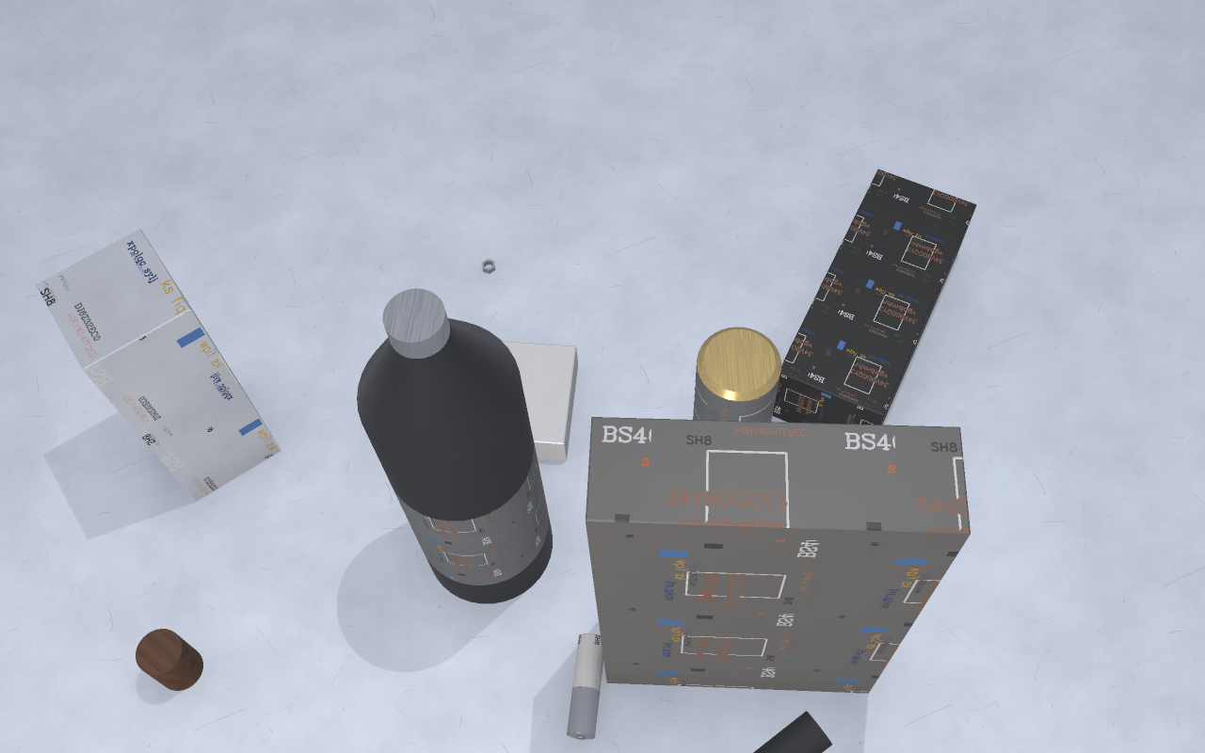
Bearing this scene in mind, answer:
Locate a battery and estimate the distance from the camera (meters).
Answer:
(586, 687), 0.794 meters

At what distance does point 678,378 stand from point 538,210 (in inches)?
7.47

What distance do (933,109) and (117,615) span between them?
74.3 cm

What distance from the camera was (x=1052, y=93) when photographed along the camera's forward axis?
1.03m

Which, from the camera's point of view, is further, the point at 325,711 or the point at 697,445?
the point at 325,711

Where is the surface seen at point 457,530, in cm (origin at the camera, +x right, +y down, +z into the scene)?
(-8.4, 9.0, 71.8)

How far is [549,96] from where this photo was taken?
3.442 ft

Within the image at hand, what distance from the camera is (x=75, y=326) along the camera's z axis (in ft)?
2.37

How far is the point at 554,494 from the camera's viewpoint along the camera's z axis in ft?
2.88

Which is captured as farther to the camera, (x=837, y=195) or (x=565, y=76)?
(x=565, y=76)

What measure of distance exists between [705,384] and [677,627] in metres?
0.16

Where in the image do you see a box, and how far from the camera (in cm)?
[767, 547], 57.2 cm

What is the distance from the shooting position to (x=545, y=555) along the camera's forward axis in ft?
2.75

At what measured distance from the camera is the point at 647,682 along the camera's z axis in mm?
807

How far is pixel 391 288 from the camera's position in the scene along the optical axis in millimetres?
964

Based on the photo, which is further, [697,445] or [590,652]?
[590,652]

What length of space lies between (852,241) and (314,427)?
0.41 meters

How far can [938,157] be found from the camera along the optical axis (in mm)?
1004

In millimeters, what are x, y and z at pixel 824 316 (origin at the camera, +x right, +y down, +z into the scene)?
(155, -42, 860)
